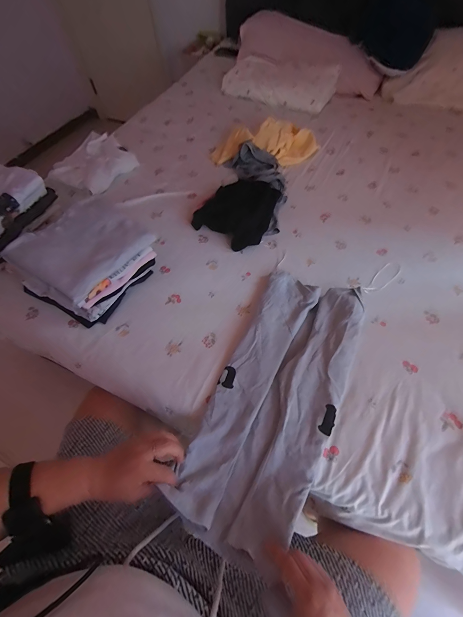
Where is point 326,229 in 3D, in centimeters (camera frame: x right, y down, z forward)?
(27.4, -22.8, 78.1)

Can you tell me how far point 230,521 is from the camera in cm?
40.6

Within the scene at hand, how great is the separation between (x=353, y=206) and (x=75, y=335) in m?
0.84

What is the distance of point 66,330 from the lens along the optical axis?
0.60m

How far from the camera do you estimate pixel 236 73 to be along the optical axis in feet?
3.91

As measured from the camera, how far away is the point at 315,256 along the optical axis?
72.8 cm

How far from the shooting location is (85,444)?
0.50 meters

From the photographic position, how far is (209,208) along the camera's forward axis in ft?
2.53

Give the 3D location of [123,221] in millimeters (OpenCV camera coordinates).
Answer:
(-256, -206, 643)

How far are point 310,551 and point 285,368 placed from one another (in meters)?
0.29

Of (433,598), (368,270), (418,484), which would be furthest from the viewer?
(433,598)

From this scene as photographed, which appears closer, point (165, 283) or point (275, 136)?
point (165, 283)

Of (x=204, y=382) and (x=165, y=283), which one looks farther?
(x=165, y=283)

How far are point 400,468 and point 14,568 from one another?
569 millimetres

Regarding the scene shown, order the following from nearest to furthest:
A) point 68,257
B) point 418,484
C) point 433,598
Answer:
point 418,484 < point 68,257 < point 433,598

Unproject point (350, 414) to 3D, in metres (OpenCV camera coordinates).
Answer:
(0.216, 0.193, 0.493)

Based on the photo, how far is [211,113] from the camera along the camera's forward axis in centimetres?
113.2

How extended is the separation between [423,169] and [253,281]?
727 mm

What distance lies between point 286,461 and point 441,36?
164.4cm

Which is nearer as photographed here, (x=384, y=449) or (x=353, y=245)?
(x=384, y=449)

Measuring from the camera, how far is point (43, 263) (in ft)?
1.87

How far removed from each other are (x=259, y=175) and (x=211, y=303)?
490mm

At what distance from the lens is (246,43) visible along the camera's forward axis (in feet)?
4.21
